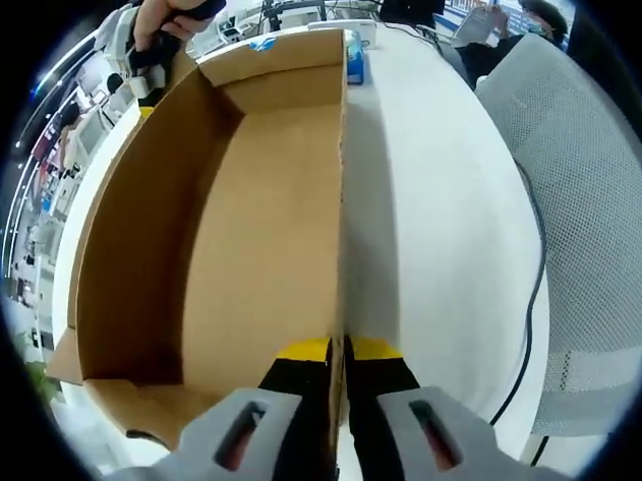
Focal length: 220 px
The distance from the camera to the point at (470,175) is 15 cm.
In this image, the depth of the point at (289,107) is roughly 20 cm.
The distance from the camera to the point at (249,256) is 15 cm.
The point at (373,288) sits 13 cm from the camera.
Between the point at (273,141) and the point at (377,253), the object deeper in the scene is the point at (273,141).
By my estimate, the point at (246,161) is 18 cm from the camera.
